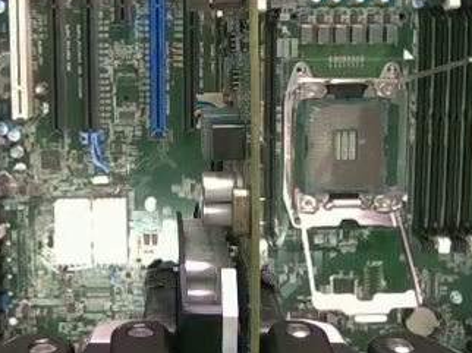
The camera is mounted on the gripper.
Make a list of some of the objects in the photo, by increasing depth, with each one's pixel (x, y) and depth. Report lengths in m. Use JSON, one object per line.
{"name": "black memory slot", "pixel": [461, 50], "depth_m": 0.349}
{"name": "black memory slot", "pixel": [419, 185], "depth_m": 0.358}
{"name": "black memory slot", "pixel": [270, 188], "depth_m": 0.358}

